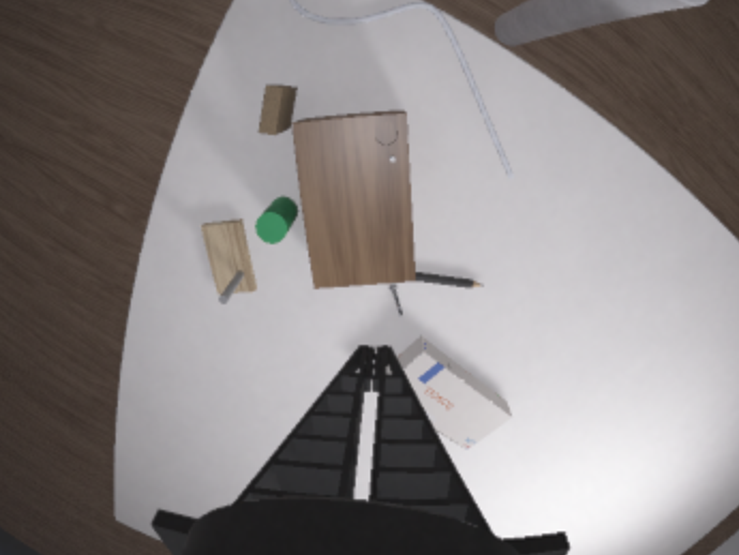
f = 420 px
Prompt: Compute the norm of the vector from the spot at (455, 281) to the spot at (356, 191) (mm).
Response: Approximately 155 mm

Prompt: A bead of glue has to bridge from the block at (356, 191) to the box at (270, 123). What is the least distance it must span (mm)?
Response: Approximately 11 mm

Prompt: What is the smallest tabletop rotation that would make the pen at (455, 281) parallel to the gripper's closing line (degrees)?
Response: Approximately 9 degrees

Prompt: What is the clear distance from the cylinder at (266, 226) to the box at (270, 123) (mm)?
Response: Approximately 69 mm

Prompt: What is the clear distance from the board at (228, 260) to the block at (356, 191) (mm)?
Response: Approximately 77 mm

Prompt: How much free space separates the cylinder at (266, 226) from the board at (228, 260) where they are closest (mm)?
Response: Approximately 32 mm

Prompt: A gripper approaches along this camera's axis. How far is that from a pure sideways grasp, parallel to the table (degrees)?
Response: Approximately 64 degrees

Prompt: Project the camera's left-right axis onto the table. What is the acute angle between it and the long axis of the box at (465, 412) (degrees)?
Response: Approximately 42 degrees

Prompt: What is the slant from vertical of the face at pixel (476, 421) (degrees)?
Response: Approximately 90 degrees

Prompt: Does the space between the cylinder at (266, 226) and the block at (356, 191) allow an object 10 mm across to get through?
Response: Yes

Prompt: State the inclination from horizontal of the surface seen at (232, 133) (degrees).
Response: Approximately 0 degrees

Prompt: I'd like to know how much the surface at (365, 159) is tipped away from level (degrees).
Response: Approximately 0 degrees

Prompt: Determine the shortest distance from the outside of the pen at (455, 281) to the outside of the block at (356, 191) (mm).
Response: Approximately 10 mm

